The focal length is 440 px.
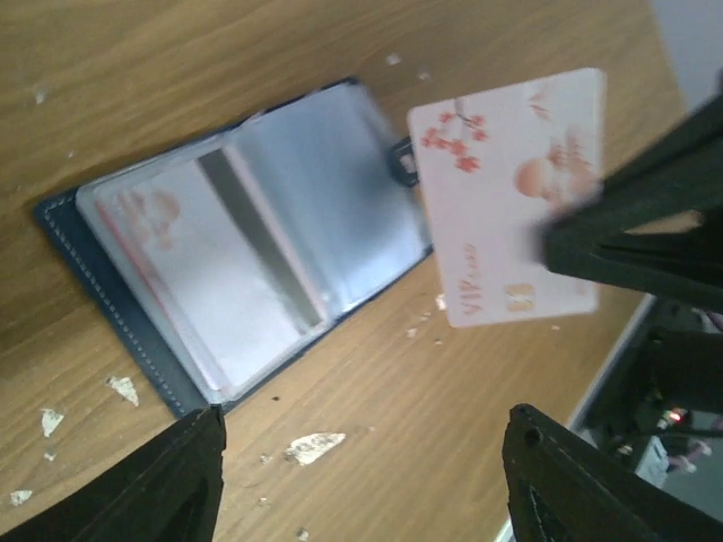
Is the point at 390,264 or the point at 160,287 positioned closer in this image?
the point at 160,287

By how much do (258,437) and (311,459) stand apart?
0.029 metres

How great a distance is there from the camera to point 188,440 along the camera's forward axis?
81mm

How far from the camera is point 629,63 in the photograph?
0.402 metres

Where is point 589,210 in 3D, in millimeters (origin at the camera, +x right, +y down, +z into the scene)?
(71, -20, 137)

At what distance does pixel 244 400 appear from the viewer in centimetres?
18.6

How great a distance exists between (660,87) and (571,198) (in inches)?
16.09

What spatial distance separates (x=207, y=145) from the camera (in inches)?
7.04

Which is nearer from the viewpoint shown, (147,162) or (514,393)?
(147,162)

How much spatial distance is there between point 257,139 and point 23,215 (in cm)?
9.0

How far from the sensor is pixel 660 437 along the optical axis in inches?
15.06

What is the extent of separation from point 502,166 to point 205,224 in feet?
0.370

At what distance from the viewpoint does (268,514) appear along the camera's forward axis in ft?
0.633

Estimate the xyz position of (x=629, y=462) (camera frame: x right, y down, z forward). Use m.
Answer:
(0.210, 0.145, 0.341)

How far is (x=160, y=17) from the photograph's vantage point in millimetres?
182

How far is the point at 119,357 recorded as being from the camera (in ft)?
0.544

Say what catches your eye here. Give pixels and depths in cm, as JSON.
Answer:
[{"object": "loose card", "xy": [514, 192], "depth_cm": 13.8}]

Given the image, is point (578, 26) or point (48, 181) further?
point (578, 26)
